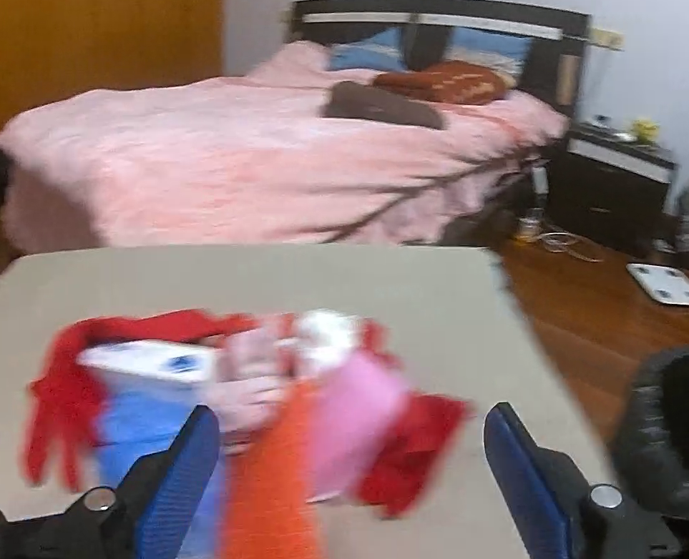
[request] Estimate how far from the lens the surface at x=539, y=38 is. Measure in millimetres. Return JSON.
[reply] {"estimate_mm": 1757}
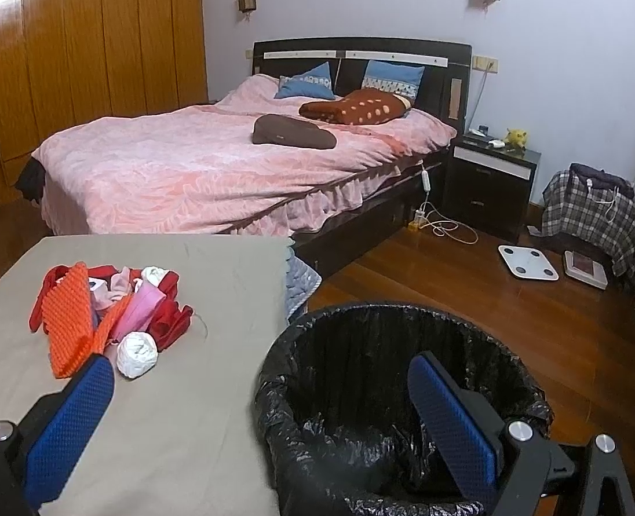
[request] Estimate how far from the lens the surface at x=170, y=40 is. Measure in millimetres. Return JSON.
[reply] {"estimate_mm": 2887}
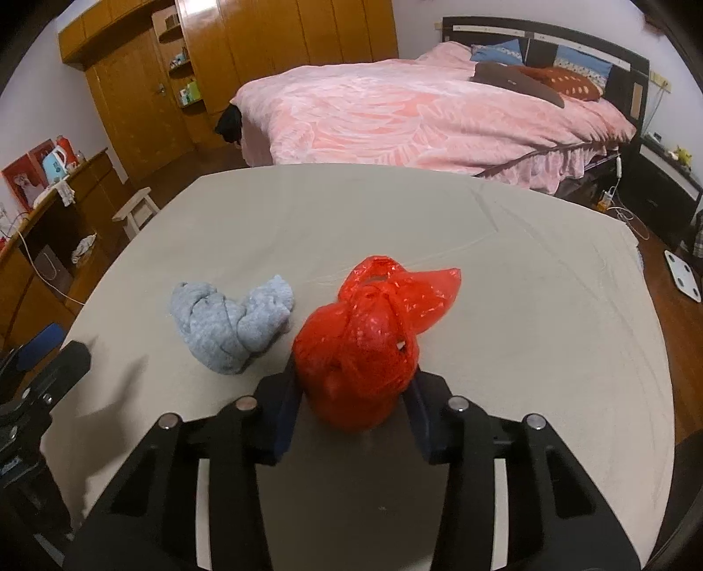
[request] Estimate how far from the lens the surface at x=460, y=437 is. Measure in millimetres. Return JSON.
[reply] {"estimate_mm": 64}
